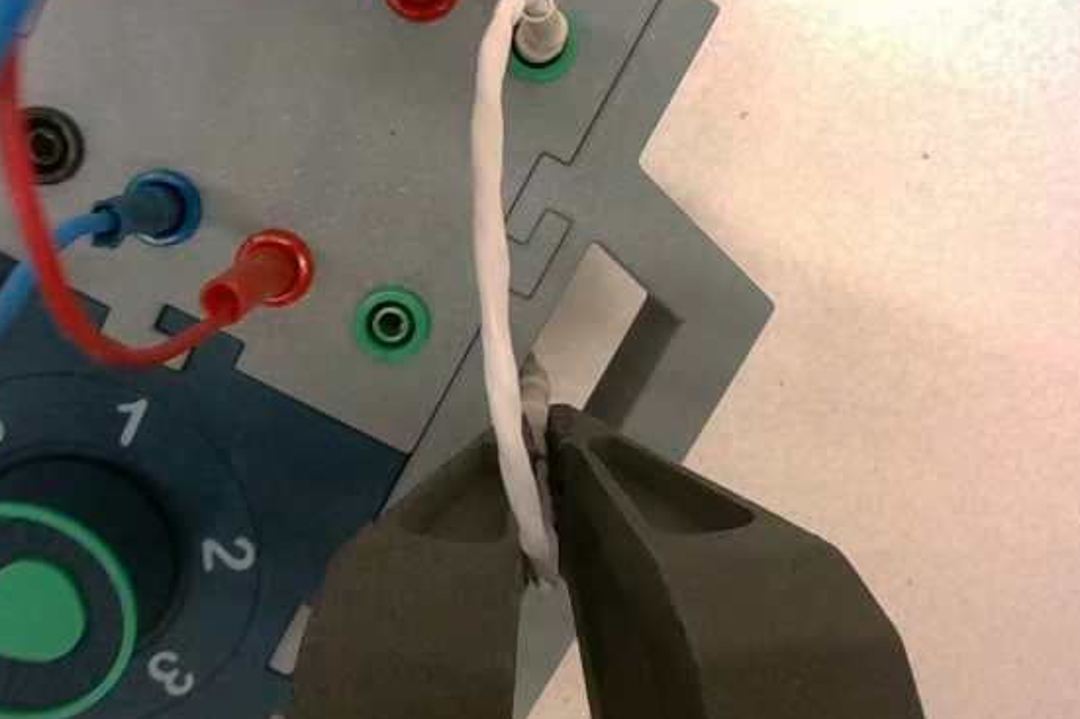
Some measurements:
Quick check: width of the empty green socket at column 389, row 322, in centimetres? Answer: 1.4 centimetres, roughly.
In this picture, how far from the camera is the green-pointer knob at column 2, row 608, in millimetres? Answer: That's 140 millimetres.
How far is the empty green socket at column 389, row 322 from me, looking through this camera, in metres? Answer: The depth is 0.155 metres.
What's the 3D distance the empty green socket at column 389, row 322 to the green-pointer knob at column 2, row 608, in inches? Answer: They're about 3.2 inches apart.
